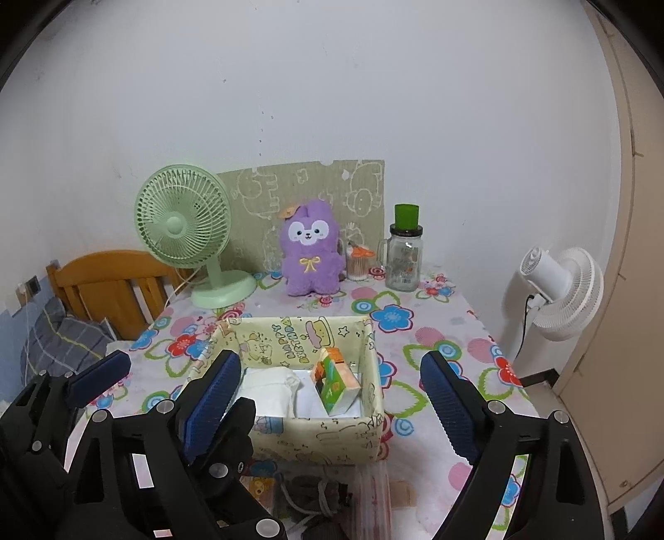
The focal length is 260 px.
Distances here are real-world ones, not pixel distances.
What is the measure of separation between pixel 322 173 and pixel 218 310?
40.4 centimetres

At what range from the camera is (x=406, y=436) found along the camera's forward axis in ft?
0.835

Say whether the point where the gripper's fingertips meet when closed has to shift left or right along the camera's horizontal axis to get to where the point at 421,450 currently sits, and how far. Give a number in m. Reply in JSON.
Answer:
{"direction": "right", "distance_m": 0.103}

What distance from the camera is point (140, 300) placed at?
74.4 cm

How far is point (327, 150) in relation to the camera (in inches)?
21.85

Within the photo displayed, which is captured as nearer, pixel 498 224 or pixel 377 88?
pixel 377 88

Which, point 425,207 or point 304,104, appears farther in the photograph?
point 425,207

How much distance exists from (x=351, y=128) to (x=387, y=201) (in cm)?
20.4

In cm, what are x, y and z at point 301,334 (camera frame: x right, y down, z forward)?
(-3.7, 6.4, 32.5)

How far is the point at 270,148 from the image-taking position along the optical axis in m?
0.552

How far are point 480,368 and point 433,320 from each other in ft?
0.470

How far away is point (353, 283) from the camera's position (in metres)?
0.606

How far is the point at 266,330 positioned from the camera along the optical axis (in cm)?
32.3

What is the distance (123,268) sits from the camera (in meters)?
0.661

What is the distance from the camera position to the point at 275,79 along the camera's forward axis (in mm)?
462

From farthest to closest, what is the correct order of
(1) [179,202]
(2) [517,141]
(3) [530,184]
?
(3) [530,184], (2) [517,141], (1) [179,202]

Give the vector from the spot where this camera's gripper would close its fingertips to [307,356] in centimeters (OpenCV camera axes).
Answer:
(-3.1, 6.0, 20.7)

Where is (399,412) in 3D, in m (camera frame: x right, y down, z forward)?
(0.089, 0.162, 0.287)

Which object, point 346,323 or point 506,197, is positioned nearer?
point 346,323

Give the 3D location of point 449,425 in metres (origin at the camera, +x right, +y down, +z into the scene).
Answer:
(0.044, 0.052, 0.076)

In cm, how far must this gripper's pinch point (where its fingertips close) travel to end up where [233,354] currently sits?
5.0

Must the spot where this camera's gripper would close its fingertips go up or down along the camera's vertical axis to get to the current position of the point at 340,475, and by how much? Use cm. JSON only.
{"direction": "down", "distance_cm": 16.6}

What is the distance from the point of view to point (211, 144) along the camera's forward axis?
0.538m

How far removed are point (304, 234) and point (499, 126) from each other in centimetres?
61.6

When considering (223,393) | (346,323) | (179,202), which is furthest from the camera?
(179,202)

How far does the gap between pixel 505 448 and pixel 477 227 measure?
28.20 inches

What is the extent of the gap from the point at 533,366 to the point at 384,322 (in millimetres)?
1059
